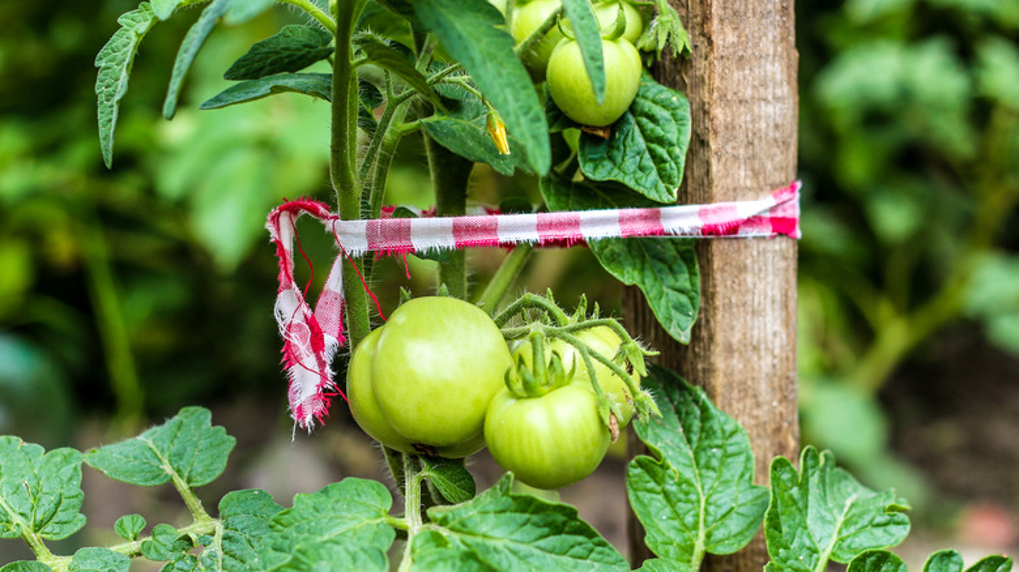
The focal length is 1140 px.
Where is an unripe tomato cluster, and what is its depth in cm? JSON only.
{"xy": [478, 396], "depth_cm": 42.5}
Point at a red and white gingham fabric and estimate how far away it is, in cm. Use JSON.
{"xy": [470, 233], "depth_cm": 48.0}
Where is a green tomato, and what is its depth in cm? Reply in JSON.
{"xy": [429, 376], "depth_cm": 41.9}
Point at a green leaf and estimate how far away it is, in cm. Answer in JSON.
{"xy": [694, 476], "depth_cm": 50.0}
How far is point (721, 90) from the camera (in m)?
0.506
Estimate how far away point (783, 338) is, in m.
0.545
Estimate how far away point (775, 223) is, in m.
0.525
